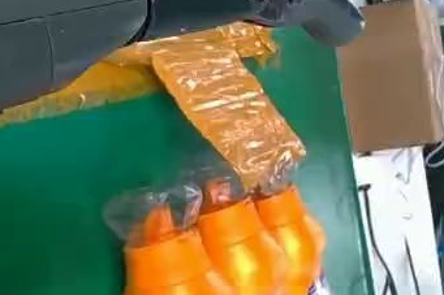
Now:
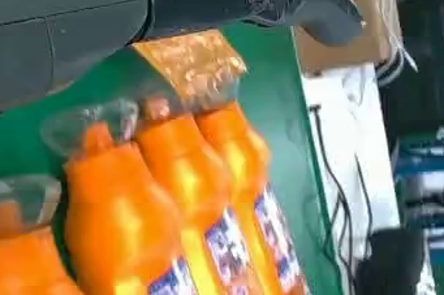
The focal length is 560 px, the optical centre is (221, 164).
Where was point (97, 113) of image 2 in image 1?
[161, 199]
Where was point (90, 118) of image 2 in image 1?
[154, 203]
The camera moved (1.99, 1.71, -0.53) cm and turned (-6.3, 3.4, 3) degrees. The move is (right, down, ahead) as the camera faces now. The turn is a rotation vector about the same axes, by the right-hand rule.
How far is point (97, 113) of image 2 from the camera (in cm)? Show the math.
Same point in image 1: (161, 199)
Lens distortion: small
With the camera's turn undone = (161, 199) rotated by (6.3, -3.4, -3) degrees = (128, 141)
Parallax in x = 128 - 97 = 31 px
Pixels from centre = 128 - 221 = -93 px
Depth = (focal length * move right - pixels from centre * move ahead) / parallax = (560 * 1.99 - (-93) * (-0.53)) / 31 = (1114.4 - 49.29) / 31 = 1065.11 / 31 = 34.4 cm
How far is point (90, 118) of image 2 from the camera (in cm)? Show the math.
Same point in image 1: (154, 203)
Lens distortion: small
With the camera's turn undone = (154, 203) rotated by (6.3, -3.4, -3) degrees = (121, 146)
Parallax in x = 121 - 90 = 31 px
Pixels from centre = 121 - 221 = -100 px
Depth = (focal length * move right - pixels from centre * move ahead) / parallax = (560 * 1.99 - (-100) * (-0.53)) / 31 = (1114.4 - 53) / 31 = 1061.4 / 31 = 34.2 cm
